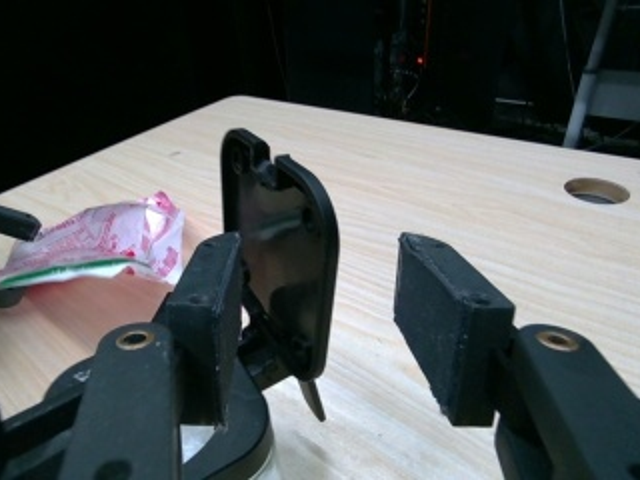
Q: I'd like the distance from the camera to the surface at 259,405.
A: around 15 centimeters
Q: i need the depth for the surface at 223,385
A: around 8 centimeters
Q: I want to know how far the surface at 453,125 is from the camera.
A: around 192 centimeters
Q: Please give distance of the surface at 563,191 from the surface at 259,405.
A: around 38 centimeters
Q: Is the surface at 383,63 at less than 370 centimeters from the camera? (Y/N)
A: Y
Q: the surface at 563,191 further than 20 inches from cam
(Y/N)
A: N
